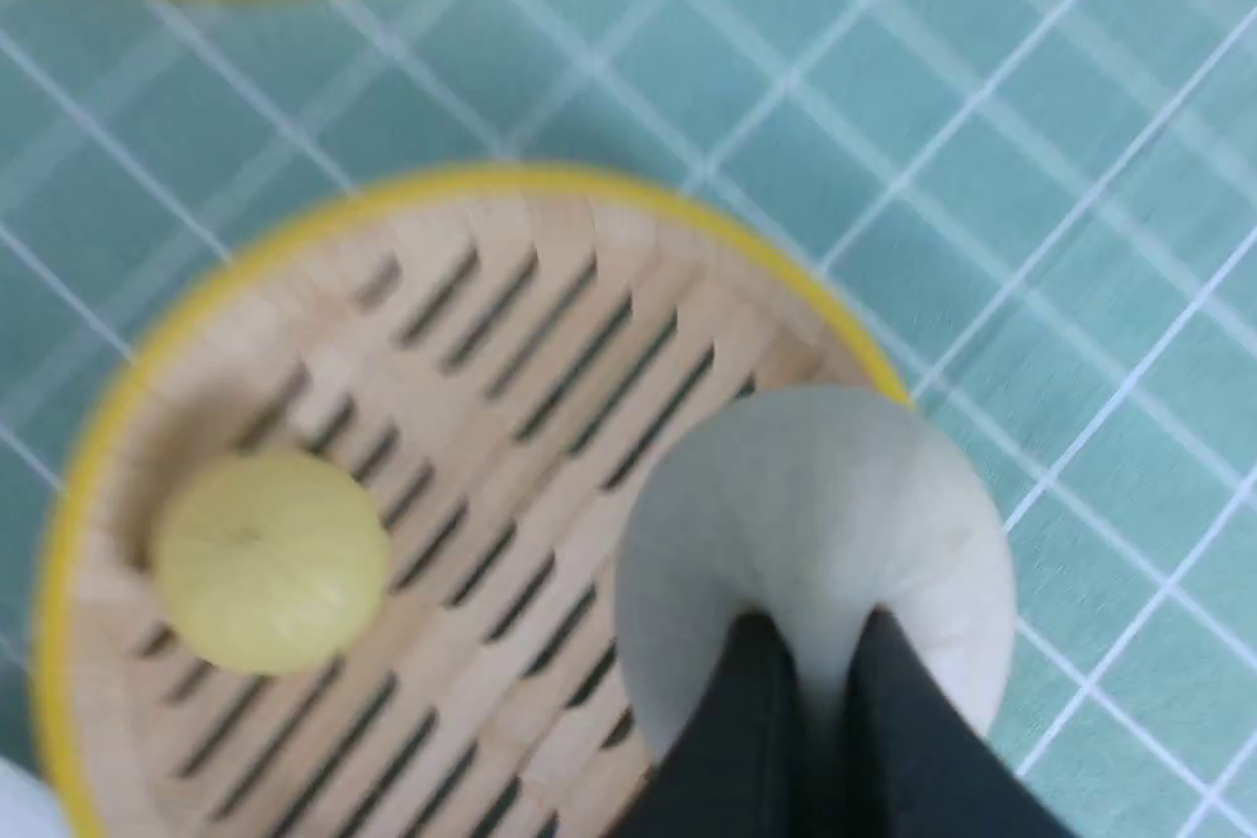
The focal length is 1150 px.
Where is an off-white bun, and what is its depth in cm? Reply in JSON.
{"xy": [817, 516], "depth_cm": 11.8}
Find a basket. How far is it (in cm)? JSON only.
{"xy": [489, 328], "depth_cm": 33.4}
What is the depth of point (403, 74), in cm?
37.0
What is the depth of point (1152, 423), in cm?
37.2
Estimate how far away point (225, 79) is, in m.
0.36
